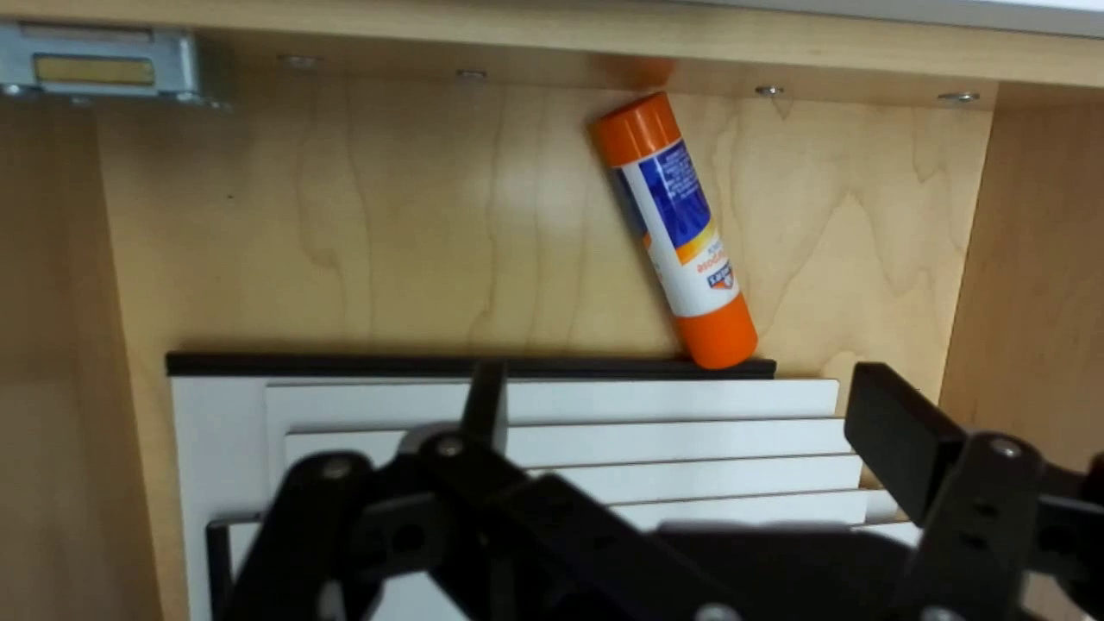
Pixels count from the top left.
Q1. Check the length of the glue stick at <638, 134>.
A1. About 0.104 m.

Q2. I'm curious how wide the glue stick at <638, 134> is.
A2. About 0.027 m.

Q3. What's the distance from my viewpoint to the glue stick at <638, 134>?
A3. About 0.216 m.

